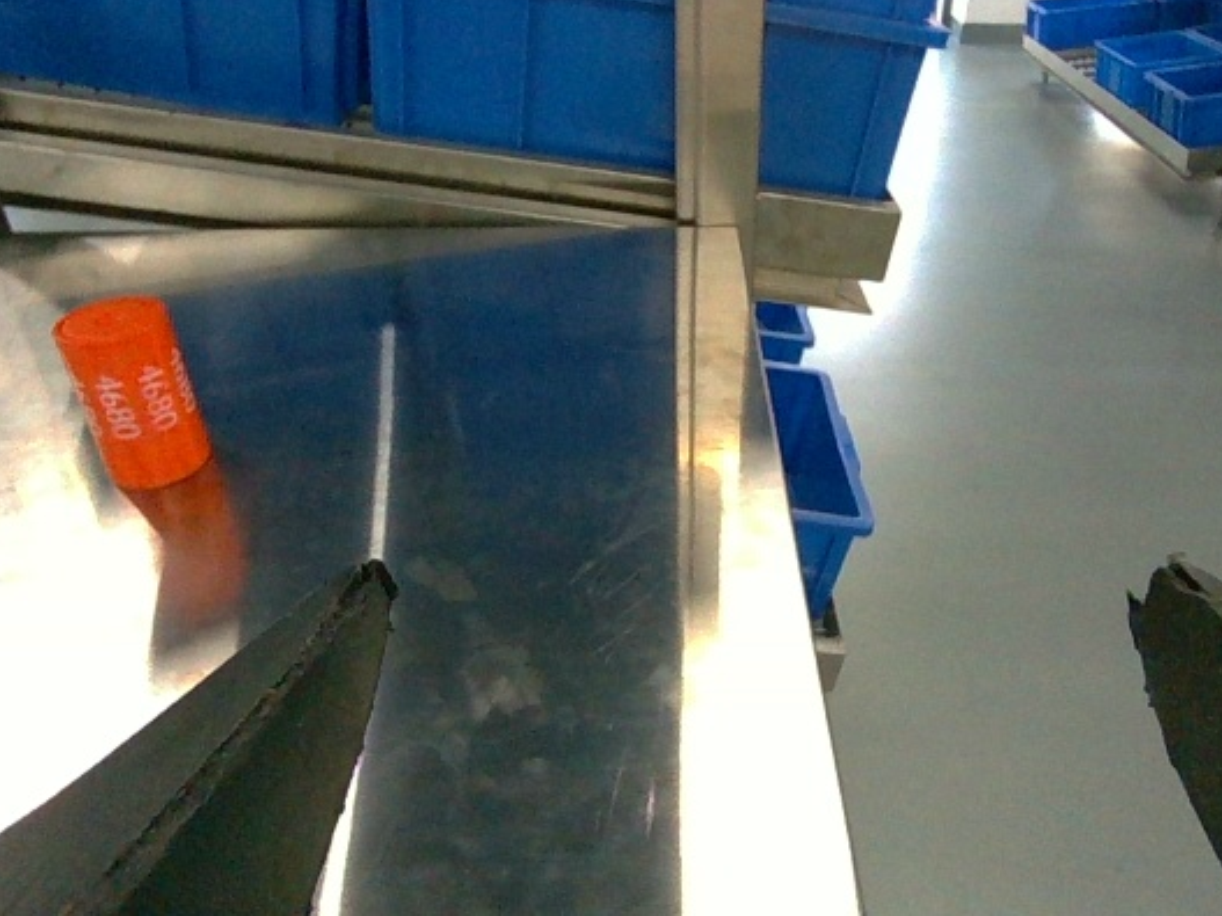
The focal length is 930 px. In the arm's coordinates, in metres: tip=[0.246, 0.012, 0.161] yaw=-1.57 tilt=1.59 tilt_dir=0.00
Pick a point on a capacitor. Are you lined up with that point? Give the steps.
Capacitor: pixel (131, 395)
Spot straight below the gripper: below the picture
Error right in the picture ≈ -0.265 m
Error up in the picture ≈ 0.289 m
Picture right, in the arm's axes = (cos(yaw), sin(yaw)) = (cos(-1.57), sin(-1.57)) = (0.001, -1.000)
Picture up, in the arm's axes = (-sin(yaw), cos(yaw)) = (1.000, 0.001)
Move = error right × picture right + error up × picture up = -0.265 × (0.001, -1.000) + 0.289 × (1.000, 0.001) = (0.289, 0.265) m
Goal = tip + move = (0.246, 0.012) + (0.289, 0.265) = (0.535, 0.277) m
Length of the move = √(0.289² + 0.265²) = 0.392 m
Lined up (within 0.02 m)? 0.392 ≥ 0.02, so no
